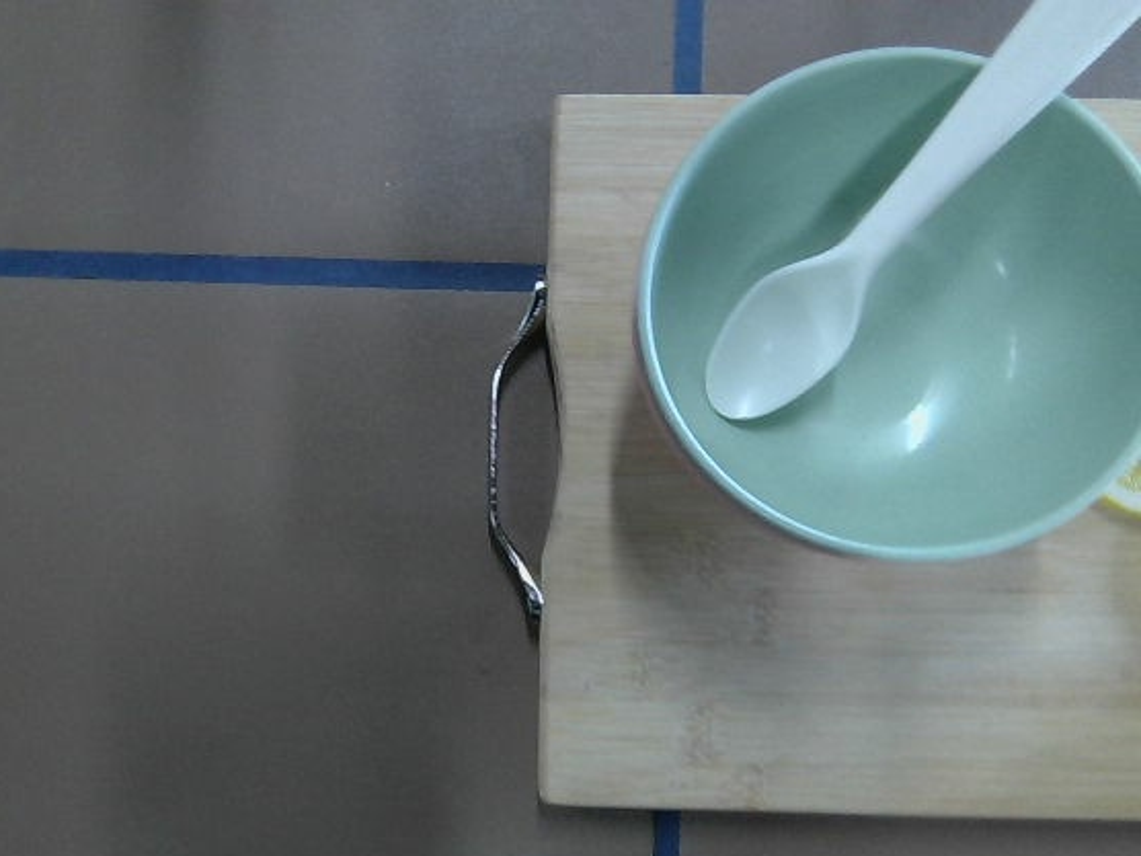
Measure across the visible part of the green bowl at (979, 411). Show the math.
Real size ≈ 13.3 cm
Opposite edges: (888, 50), (888, 557)
Apparent size = 557 - 50 = 507 px
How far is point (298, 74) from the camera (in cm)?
34.0
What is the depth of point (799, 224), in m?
0.29
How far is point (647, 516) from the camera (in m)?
0.31
